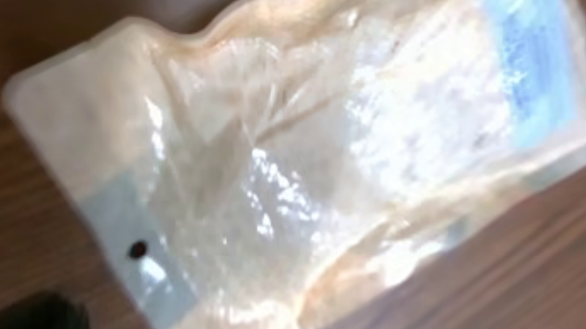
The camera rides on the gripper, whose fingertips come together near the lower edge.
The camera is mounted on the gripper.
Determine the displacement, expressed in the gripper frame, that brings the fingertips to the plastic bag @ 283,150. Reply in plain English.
Move the gripper 2.2 cm to the left, 3.2 cm down and 12.1 cm forward.
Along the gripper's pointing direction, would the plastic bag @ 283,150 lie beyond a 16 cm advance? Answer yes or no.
No
